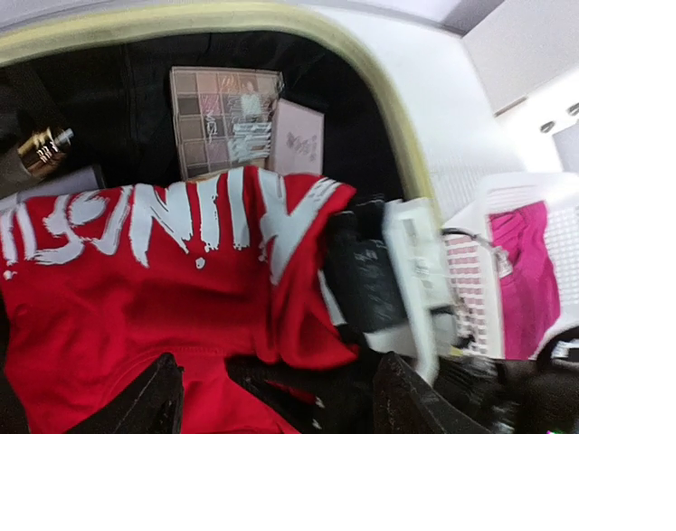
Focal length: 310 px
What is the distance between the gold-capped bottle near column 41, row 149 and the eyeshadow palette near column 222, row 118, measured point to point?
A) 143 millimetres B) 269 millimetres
A
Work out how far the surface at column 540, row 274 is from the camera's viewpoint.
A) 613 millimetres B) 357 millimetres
B
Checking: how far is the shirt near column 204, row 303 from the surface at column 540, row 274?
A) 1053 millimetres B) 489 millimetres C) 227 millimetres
B
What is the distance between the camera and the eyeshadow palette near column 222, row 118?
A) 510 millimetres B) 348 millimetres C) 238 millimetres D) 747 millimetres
C
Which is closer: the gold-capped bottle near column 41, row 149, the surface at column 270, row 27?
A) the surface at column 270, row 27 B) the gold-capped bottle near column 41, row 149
B
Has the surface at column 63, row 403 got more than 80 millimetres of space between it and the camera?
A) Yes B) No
A
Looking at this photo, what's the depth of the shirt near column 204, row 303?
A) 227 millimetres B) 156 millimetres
B
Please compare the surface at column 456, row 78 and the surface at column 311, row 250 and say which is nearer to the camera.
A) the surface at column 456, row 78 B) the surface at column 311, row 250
B
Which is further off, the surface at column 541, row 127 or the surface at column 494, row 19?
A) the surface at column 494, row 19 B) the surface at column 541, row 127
B
